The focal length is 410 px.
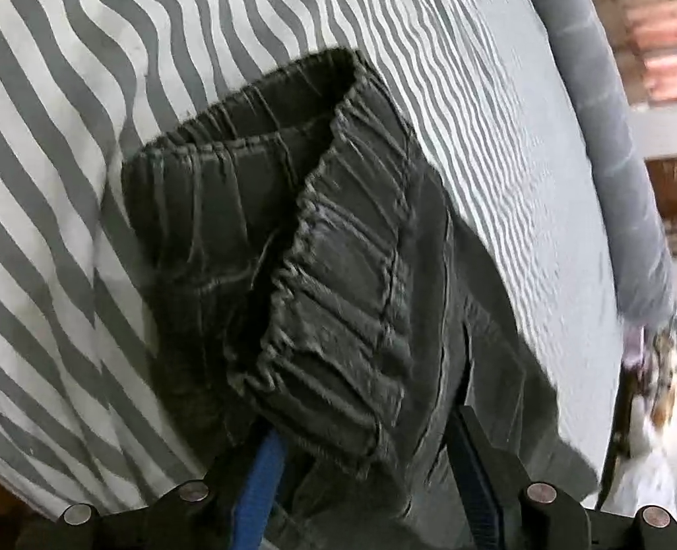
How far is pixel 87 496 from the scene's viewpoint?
0.380ft

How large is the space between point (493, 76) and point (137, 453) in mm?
474

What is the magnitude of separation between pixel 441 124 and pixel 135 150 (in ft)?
0.774

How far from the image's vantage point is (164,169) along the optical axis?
12.9 centimetres

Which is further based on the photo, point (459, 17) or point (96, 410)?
point (459, 17)

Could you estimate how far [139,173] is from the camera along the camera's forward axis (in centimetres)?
12.5

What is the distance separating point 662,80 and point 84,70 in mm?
3689

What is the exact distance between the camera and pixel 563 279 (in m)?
0.544

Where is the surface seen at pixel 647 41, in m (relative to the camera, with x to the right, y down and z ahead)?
(2.332, -1.910, 2.081)

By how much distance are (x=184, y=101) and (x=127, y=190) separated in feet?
0.162

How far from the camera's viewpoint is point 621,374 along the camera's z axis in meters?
1.945

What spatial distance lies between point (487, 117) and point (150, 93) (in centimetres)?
33.4

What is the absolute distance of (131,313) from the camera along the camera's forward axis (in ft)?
0.429

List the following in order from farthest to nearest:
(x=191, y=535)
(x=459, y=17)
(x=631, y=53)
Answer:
1. (x=631, y=53)
2. (x=459, y=17)
3. (x=191, y=535)

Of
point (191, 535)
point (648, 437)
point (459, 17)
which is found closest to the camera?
point (191, 535)

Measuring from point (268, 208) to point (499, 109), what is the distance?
36.0 centimetres

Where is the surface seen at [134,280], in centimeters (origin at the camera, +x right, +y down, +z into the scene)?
(-7.3, 0.1, 13.2)

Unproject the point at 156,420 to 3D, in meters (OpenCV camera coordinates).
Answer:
(-0.069, 0.053, 0.134)

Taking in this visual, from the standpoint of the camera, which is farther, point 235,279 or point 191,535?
point 235,279

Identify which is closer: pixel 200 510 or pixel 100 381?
pixel 200 510

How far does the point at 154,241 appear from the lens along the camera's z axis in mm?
133

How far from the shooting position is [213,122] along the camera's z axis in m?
0.148

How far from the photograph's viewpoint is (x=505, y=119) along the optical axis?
1.341 ft
